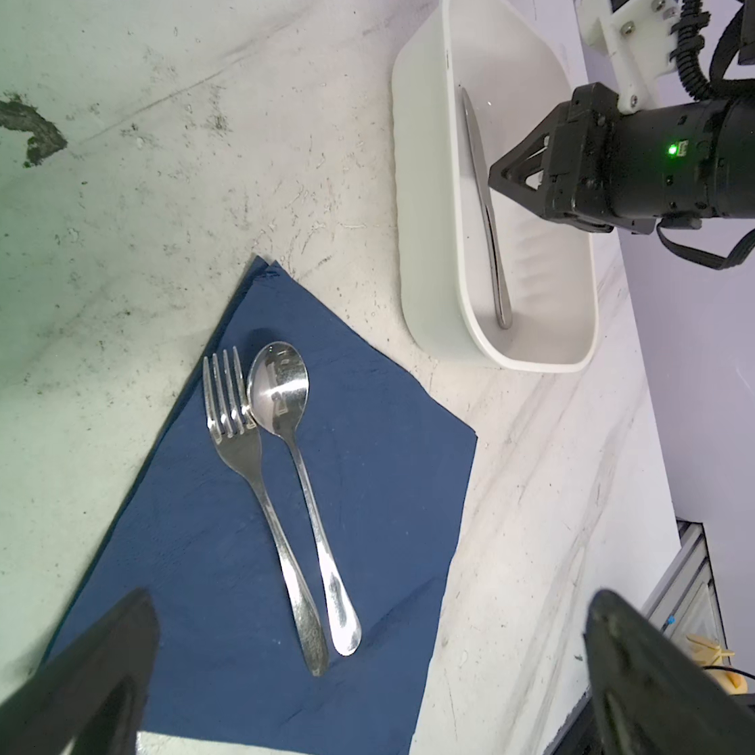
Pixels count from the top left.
1. Is a leftward sweep from the image centre the one that risks meeting the fork at (233, 428)?
A: no
B: yes
B: yes
2. Would the spoon at (278, 372) survive a crop that discards everything to the right of the gripper?
A: no
B: yes
B: yes
3. Sliding the fork at (233, 428) straight sideways out of the frame, which way is the longer trip, left or right?
A: right
B: left
A: right
